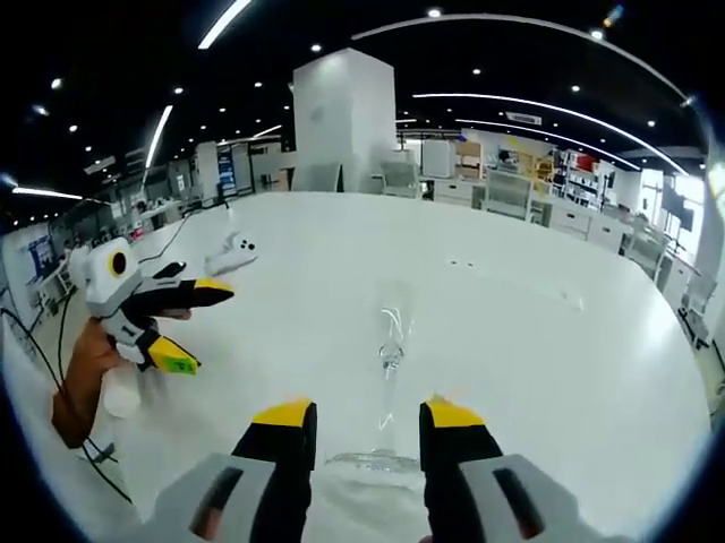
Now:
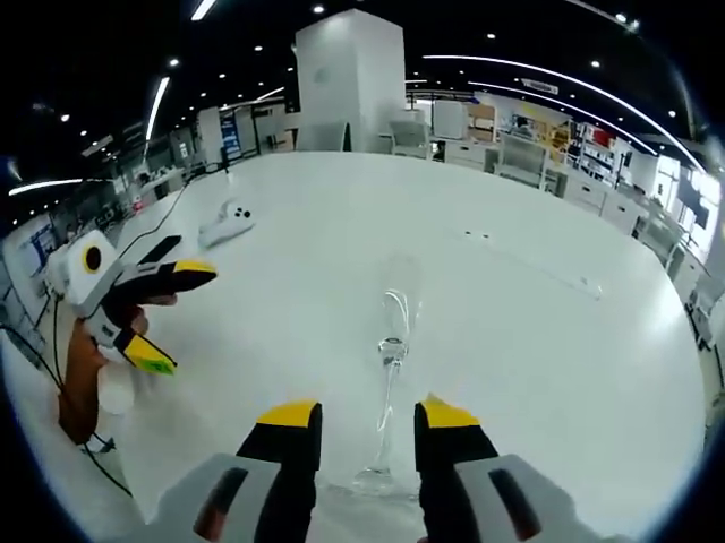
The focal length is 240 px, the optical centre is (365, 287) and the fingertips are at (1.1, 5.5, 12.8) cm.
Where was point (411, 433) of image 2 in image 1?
[417, 432]
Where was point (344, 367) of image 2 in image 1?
[347, 372]
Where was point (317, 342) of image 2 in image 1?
[321, 353]
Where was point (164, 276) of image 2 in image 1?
[185, 291]
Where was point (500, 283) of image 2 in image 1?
[485, 301]
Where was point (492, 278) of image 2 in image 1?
[478, 298]
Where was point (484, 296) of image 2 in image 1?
[471, 312]
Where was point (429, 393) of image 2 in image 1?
[434, 393]
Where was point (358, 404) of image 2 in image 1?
[360, 402]
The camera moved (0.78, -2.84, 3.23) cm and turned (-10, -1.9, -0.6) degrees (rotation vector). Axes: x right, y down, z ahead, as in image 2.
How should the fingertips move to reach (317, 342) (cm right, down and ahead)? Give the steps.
Same point in image 1: (321, 353)
Lens distortion: small
Without the rotation = (321, 353) rotated by (10, 1.9, 0.6) degrees = (330, 309)
Disparity in y = 309 - 342 = -33 px
Pixels from centre = 309 - 287 = 22 px
Depth = (focal length * move down - pixels from centre * move ahead) / disparity = (240 * (-2.84) - 22 * 3.23) / (-33) = (-681.6 - 71.06) / (-33) = -752.66 / (-33) = 22.8 cm
Right of the camera ≈ -4.7 cm
Down from the camera ≈ 5.3 cm
Offset = (right, down, depth) - fingertips = (-4.7, 5.3, 22.8) - (1.1, 5.5, 12.8) = (-5.8, -0.2, 10.0) cm
Between the fingers? no
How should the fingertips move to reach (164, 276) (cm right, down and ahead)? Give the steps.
Same point in image 1: (185, 291)
Lens distortion: too large to triangulate
Estimated depth ≈ 18.7 cm
Right of the camera ≈ -21.2 cm
Down from the camera ≈ -1.2 cm
Offset = (right, down, depth) - fingertips = (-21.2, -1.2, 18.7) - (1.1, 5.5, 12.8) = (-22.3, -6.7, 5.9) cm
Between the fingers? no
